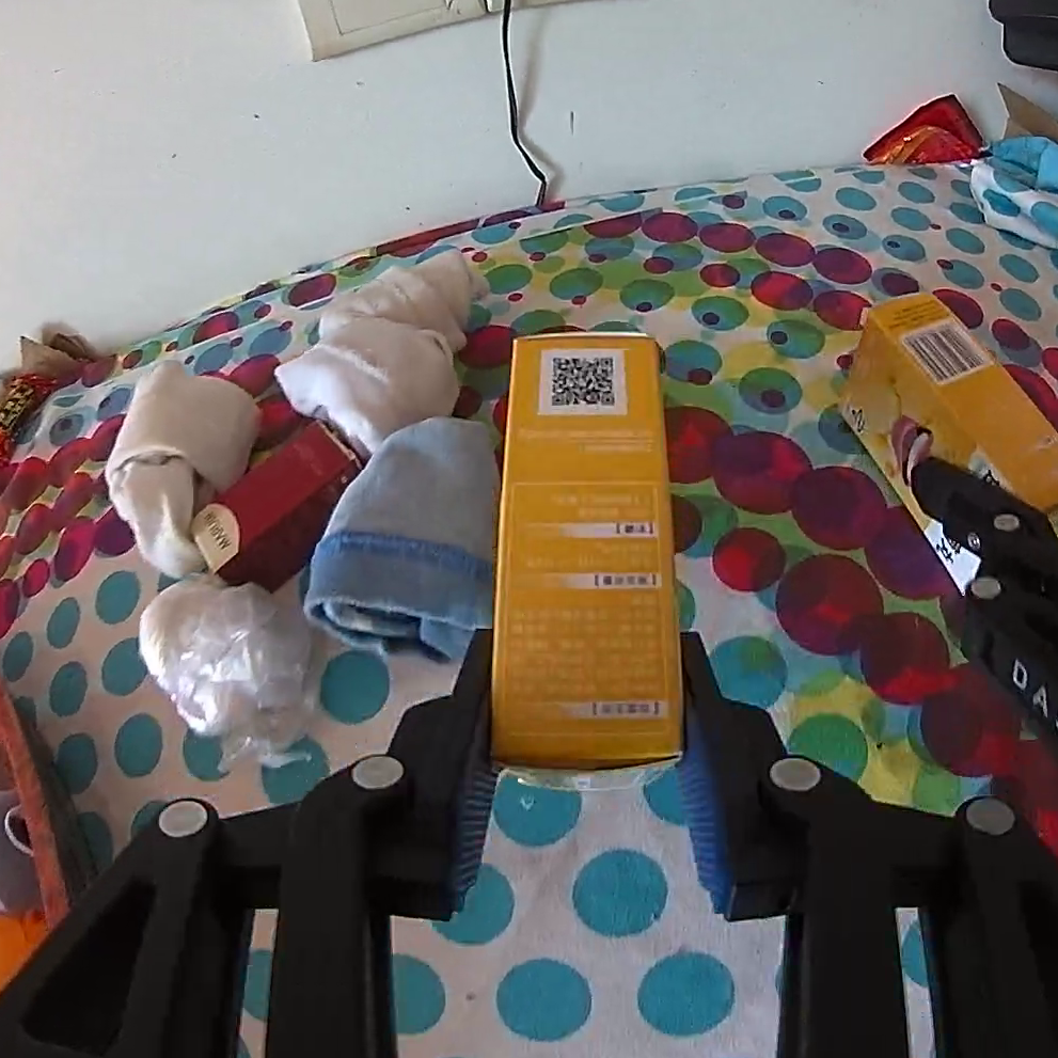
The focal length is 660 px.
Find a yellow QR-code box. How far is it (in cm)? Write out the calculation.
Pixel: (585, 546)
Endpoints: (496, 554), (673, 550)
Apparent size = sqrt((673 - 496)**2 + (554 - 550)**2) = 177 px
True size ~ 3.0 cm
Distance = focal length * true size / apparent size = 660 * 3.0 / 177 = 11.2 cm
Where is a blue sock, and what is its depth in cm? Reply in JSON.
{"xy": [406, 546], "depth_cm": 16.7}
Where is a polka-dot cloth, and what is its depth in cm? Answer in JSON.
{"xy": [595, 899], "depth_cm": 14.2}
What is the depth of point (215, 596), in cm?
17.5
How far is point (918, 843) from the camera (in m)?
0.062
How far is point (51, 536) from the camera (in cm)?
23.3
